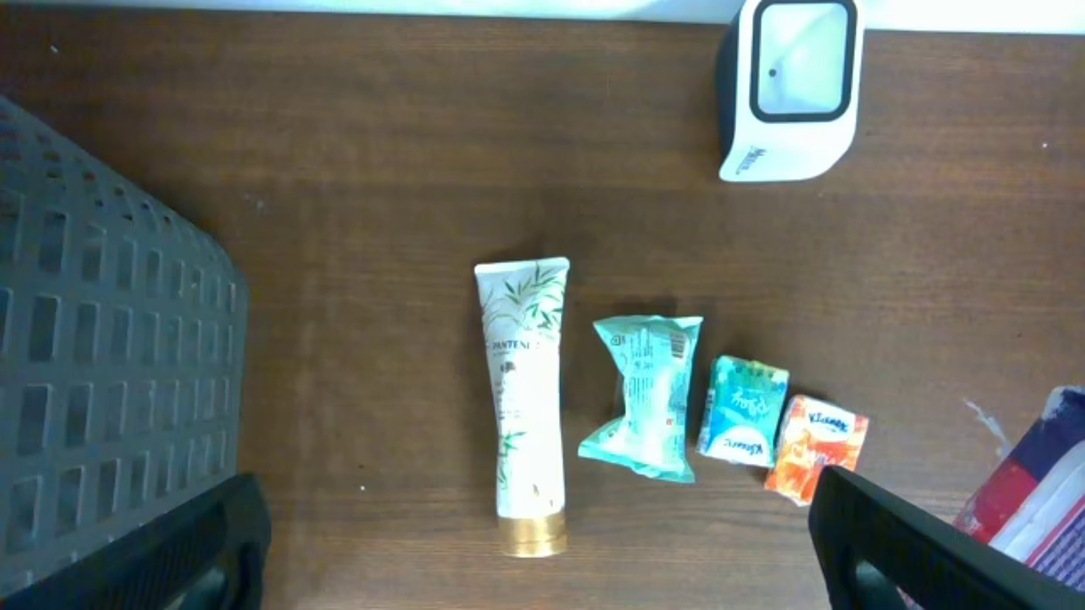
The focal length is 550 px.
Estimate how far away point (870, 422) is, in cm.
43.5
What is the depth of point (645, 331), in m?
0.404
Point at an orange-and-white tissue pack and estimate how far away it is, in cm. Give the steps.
Position in the image: (823, 431)
Edges: (798, 504), (831, 406)
Size in the image = √((831 - 798)² + (504 - 406)²) = 103 px
Real size ≈ 7.7 cm
Depth = focal length × real size / size in the image = 550 × 7.7 / 103 = 41.1 cm
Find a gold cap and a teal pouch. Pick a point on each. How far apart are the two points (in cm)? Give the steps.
Gold cap: at (533, 536), depth ≈ 37.7 cm
Teal pouch: at (638, 441), depth ≈ 38.4 cm
Difference across the image ≈ 9.7 cm
Depth difference = 38.4 - 37.7 = 0.7 cm
Distance = √(difference across the image² + depth difference²) = √(9.7² + 0.7²) = 9.7 cm
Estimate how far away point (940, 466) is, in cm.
43.1
